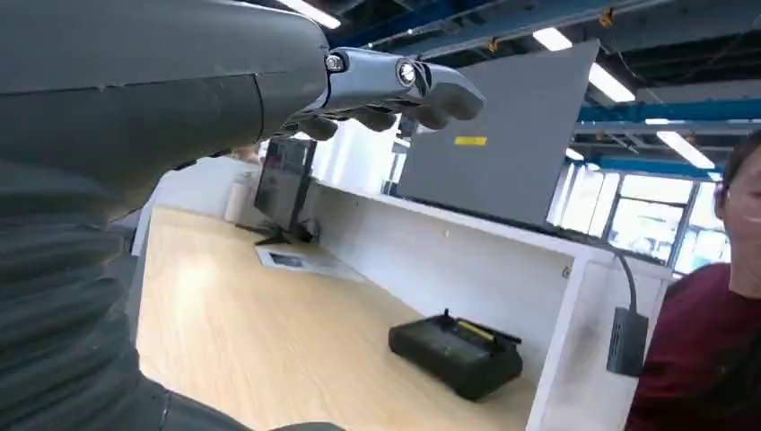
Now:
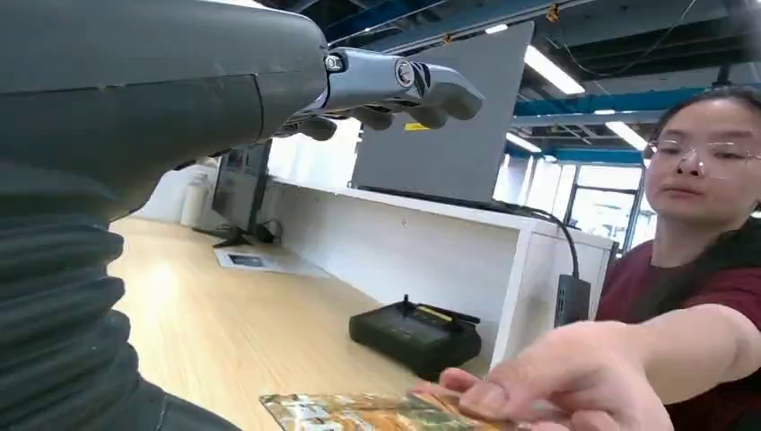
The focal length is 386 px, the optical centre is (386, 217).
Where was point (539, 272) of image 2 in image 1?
[593, 301]
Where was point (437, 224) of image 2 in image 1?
[480, 237]
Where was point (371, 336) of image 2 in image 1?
[411, 349]
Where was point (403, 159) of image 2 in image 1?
[451, 172]
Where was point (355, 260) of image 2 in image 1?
[393, 267]
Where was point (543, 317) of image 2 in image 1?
[594, 346]
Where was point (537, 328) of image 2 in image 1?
[586, 356]
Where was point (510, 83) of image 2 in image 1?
[572, 102]
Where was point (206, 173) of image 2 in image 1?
[251, 172]
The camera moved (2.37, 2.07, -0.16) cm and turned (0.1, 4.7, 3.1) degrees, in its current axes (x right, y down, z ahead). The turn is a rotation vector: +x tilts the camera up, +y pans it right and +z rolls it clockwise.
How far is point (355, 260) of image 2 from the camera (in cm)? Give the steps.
In image 1: (393, 267)
Lens distortion: small
With the camera's turn undone = (393, 267) rotated by (-0.1, -4.7, -3.1) degrees = (364, 268)
Parallax in x = 364 - 355 = 9 px, too small to triangulate
Estimated depth: about 105.5 cm
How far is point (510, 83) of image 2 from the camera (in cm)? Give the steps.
In image 1: (572, 102)
Lens distortion: small
With the camera's turn undone = (572, 102) rotated by (-0.1, -4.7, -3.1) degrees = (528, 98)
Parallax in x = 528 - 510 = 18 px
Pixels from centre = 528 - 386 = 142 px
Depth = (focal length * move right - pixels from centre * move ahead) / parallax = (386 * 2.37 - 142 * (-0.16)) / 18 = (914.82 - (-22.72)) / 18 = 937.54 / 18 = 52.1 cm
